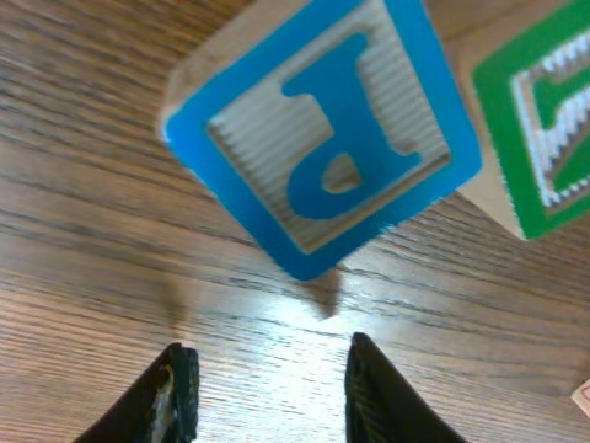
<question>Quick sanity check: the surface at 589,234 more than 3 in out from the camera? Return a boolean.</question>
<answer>true</answer>
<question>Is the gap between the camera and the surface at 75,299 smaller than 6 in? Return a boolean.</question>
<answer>true</answer>
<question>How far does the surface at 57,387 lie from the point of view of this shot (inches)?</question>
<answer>4 in</answer>
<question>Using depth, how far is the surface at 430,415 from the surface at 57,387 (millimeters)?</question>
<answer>90 mm</answer>
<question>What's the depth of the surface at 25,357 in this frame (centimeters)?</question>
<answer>9 cm</answer>
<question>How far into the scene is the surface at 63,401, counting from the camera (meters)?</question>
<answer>0.10 m</answer>
